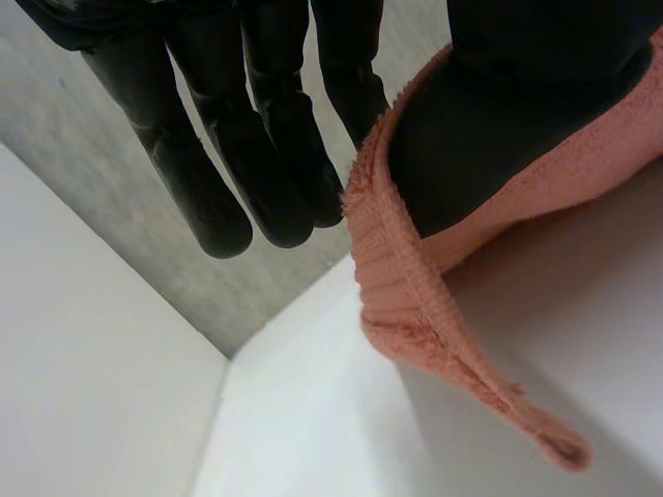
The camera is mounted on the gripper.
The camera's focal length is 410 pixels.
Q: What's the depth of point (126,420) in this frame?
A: about 0.411 m
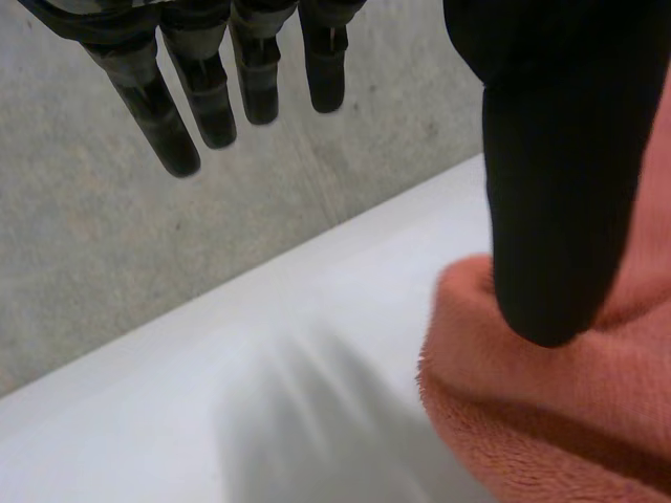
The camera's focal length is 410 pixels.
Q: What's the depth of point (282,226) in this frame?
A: about 0.607 m
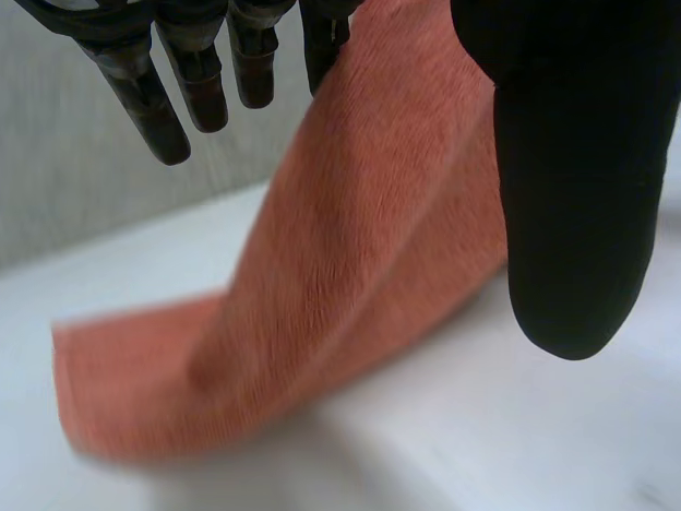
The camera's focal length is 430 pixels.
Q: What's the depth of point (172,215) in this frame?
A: about 0.671 m
